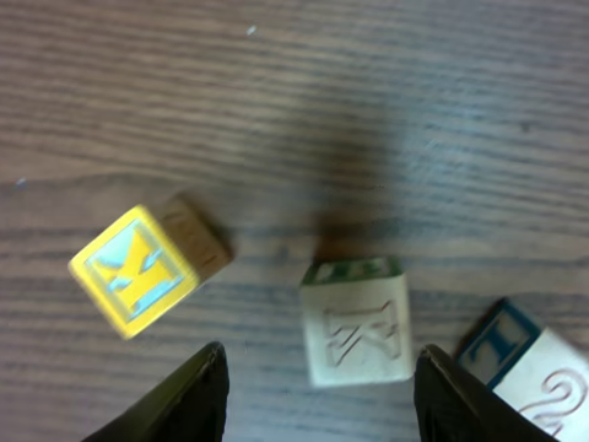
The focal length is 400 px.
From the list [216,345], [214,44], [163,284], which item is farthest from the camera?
[214,44]

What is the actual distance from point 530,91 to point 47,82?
168mm

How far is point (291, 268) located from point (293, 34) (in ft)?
0.261

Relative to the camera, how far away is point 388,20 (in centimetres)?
12.8

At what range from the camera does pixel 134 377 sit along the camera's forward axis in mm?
157

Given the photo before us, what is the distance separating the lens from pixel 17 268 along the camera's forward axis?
0.525ft

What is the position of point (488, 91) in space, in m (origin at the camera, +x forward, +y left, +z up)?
(0.125, -0.063, 0.042)

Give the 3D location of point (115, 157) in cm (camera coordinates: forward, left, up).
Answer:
(14.8, 6.5, 2.3)

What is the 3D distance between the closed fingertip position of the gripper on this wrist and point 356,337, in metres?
0.019

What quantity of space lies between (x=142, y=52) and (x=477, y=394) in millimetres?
144

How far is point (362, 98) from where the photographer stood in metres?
0.132

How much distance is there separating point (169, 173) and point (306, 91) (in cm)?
5.7

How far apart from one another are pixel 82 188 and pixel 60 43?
0.052 meters

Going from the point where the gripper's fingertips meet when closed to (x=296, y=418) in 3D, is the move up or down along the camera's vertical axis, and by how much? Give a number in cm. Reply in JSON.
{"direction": "down", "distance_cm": 3.9}

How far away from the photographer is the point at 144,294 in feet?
0.388

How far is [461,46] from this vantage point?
0.409 feet

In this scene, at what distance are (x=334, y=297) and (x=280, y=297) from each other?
0.038m

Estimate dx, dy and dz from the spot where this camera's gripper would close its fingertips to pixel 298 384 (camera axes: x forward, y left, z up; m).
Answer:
(0.052, 0.004, -0.026)

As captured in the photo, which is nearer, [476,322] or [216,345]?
[216,345]

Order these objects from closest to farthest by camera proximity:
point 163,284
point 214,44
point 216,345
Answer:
point 216,345 → point 163,284 → point 214,44

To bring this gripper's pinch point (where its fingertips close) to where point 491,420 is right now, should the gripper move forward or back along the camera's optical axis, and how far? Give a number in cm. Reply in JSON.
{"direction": "back", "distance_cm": 3.7}

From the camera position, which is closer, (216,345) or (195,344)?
(216,345)

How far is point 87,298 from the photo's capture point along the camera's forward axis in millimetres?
157

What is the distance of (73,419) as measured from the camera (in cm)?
16.4

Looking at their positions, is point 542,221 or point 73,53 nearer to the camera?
point 542,221

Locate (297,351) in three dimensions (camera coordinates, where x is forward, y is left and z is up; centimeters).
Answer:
(14.5, -0.1, -4.8)

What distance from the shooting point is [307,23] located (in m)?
0.132
